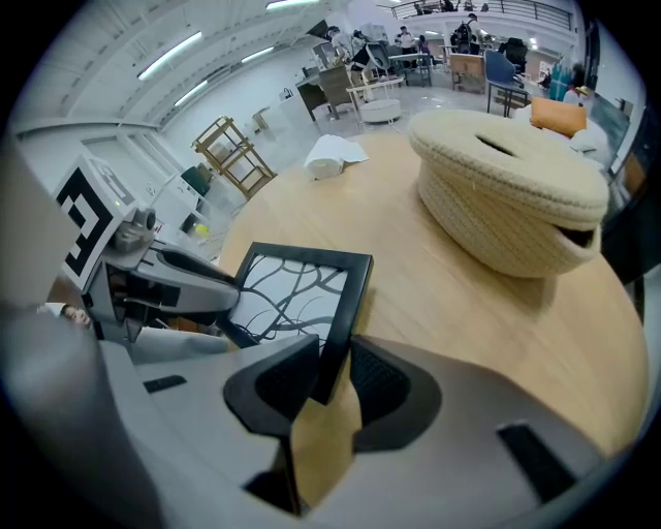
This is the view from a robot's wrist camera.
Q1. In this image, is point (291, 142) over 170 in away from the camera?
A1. no

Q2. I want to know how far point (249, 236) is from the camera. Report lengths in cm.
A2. about 28.1 cm

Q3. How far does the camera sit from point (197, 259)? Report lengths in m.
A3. about 0.140 m

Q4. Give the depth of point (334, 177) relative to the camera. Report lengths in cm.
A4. about 27.4 cm

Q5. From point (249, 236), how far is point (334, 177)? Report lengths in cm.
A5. about 20.0 cm

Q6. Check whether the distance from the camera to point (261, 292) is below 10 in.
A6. yes

